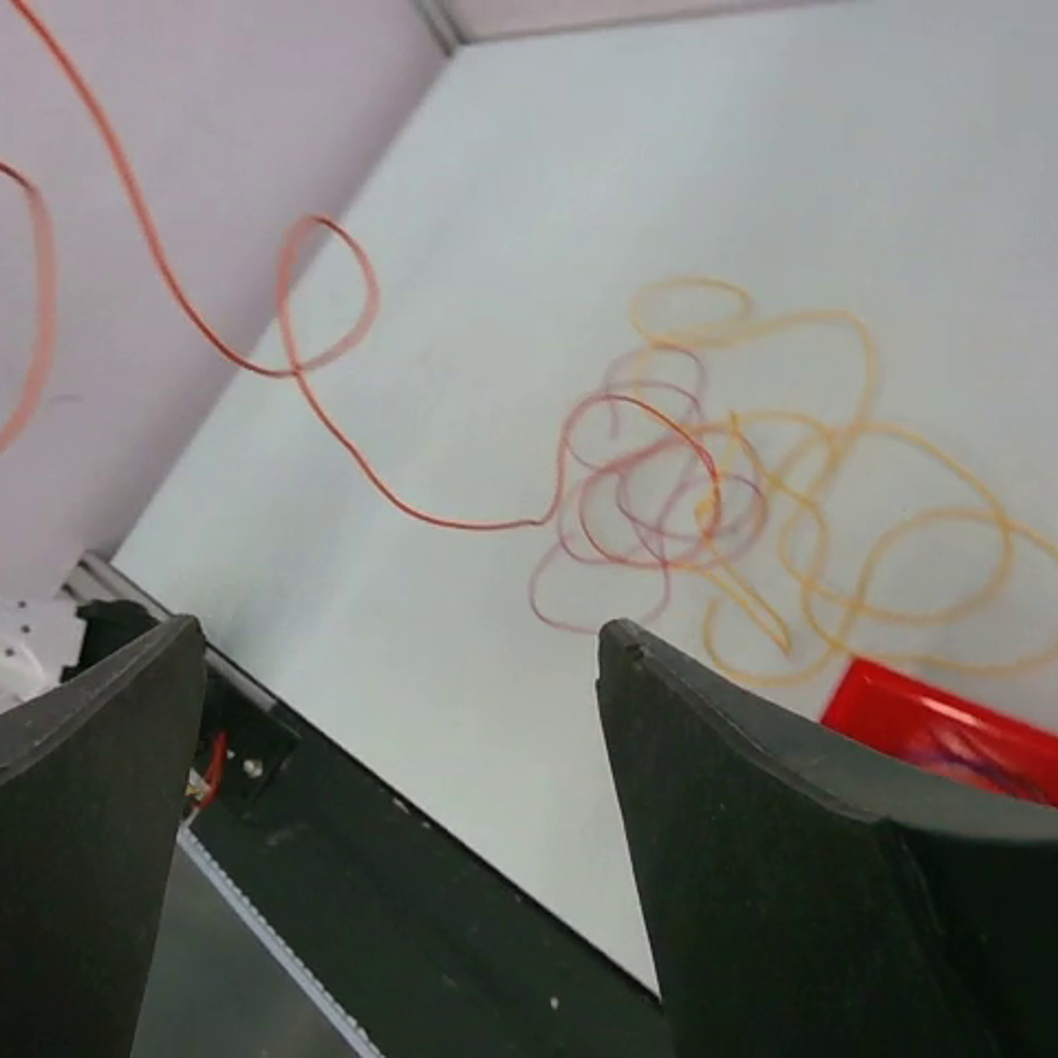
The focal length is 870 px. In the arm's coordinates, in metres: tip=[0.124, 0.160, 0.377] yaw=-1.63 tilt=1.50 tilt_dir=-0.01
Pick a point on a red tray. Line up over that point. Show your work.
Red tray: at (887, 710)
Where the gripper would land: (835, 932)
Offset right in the image: about 0.055 m
Offset up in the image: about 0.073 m
Image right, in the arm's axes = (cos(yaw), sin(yaw)) = (cos(-1.63), sin(-1.63)) = (-0.059, -0.998)
Image up, in the arm's axes = (-sin(yaw), cos(yaw)) = (0.998, -0.059)
Move = offset right * image right + offset up * image up = 0.055 * (-0.059, -0.998) + 0.073 * (0.998, -0.059) = (0.070, -0.059) m
New position = tip + move = (0.124, 0.160) + (0.070, -0.059) = (0.194, 0.101) m
Distance to move = sqrt(0.070^2 + (-0.059)^2) = 0.092 m
Already lined up (within 0.02 m)? 0.092 >= 0.02, so no
